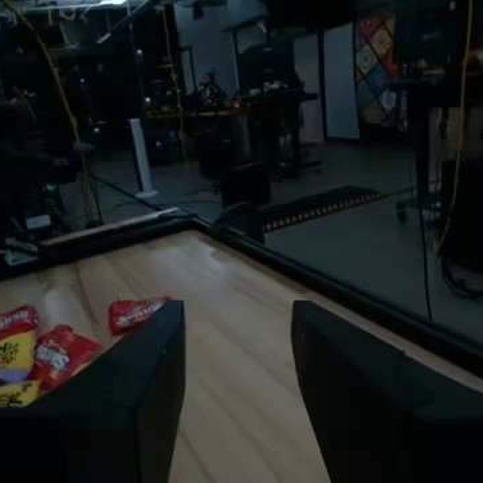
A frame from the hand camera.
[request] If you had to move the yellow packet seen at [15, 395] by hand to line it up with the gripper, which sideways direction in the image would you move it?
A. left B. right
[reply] B
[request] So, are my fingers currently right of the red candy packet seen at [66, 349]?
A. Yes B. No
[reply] A
